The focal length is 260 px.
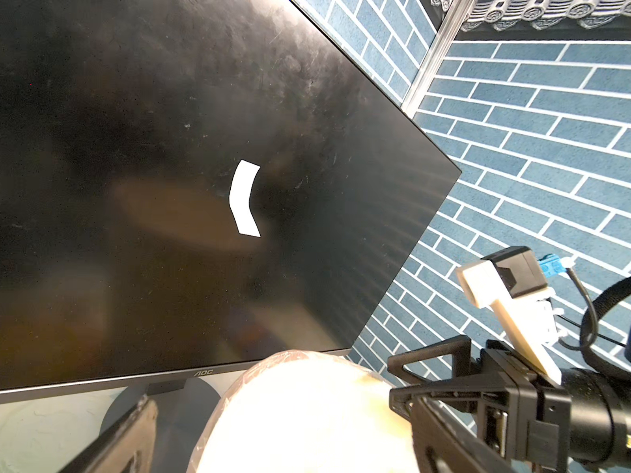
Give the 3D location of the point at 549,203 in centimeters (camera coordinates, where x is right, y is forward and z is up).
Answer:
(44.9, 58.1, 5.7)

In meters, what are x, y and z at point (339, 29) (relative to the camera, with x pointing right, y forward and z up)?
(0.042, 0.552, 0.378)

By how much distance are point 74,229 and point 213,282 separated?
12.3cm

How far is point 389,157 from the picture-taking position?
32.6cm

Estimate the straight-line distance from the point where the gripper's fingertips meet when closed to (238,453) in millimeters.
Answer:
106

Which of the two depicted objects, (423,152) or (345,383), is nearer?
(345,383)

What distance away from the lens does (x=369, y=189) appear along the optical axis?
0.33 metres

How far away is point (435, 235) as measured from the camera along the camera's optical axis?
70.9 cm

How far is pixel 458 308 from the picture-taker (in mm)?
660

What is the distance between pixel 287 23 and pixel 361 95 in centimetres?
9.2

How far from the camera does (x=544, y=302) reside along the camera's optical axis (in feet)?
0.64

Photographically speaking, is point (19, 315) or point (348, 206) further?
point (348, 206)

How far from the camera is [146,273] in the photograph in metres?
0.21

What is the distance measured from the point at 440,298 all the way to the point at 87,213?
0.71m

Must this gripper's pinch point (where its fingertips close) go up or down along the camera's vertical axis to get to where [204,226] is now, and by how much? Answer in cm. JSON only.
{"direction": "up", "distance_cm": 6.4}

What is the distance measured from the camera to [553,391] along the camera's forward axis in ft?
0.59

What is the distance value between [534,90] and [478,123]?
0.320ft

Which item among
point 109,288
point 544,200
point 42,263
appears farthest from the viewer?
point 544,200

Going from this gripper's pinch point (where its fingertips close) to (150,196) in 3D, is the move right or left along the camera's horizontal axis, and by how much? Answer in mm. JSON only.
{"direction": "left", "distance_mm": 116}

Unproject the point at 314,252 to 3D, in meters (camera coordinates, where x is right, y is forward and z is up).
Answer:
(-0.003, 0.327, -0.020)

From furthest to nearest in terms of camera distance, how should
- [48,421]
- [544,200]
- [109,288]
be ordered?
[544,200], [48,421], [109,288]

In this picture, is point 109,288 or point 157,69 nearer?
point 157,69

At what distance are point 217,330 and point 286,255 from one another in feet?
0.38

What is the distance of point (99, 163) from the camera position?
0.539ft

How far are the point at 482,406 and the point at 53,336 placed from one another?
1.091 ft

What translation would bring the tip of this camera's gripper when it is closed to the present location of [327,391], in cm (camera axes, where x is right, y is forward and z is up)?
(2.1, 14.1, -7.4)

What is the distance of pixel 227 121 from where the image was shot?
202 millimetres
